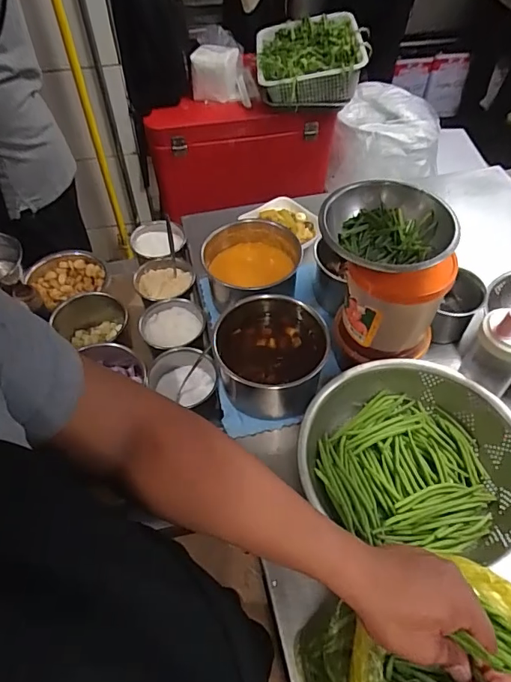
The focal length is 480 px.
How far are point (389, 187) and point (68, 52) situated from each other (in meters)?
1.187

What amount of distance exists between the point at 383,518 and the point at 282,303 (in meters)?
0.355

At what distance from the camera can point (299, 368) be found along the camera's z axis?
2.347 ft

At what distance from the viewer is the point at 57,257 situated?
3.282 feet

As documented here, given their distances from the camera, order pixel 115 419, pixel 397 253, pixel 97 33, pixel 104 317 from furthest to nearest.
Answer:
pixel 97 33 > pixel 104 317 > pixel 397 253 > pixel 115 419

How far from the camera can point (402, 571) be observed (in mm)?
418

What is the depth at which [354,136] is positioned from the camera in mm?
1822

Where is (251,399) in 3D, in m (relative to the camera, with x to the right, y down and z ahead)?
(-0.007, 0.093, 0.755)

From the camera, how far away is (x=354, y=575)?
412mm

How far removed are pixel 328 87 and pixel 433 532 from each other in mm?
1400

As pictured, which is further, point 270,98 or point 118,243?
point 118,243

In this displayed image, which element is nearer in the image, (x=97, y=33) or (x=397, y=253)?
(x=397, y=253)

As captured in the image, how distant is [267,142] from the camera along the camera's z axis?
1.676 m

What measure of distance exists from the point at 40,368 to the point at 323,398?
0.453 metres

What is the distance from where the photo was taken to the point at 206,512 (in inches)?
16.64

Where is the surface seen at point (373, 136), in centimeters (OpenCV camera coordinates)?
(45.1, -78.1, 182.6)

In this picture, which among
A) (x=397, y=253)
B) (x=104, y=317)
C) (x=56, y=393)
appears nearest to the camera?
(x=56, y=393)

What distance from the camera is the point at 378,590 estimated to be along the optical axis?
0.408 m

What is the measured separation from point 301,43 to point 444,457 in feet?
5.162

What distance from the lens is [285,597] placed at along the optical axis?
1.975ft

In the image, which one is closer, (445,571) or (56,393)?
(56,393)

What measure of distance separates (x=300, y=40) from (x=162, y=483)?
175.7 centimetres

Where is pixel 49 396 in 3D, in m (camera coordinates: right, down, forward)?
(-0.134, 0.036, 0.310)
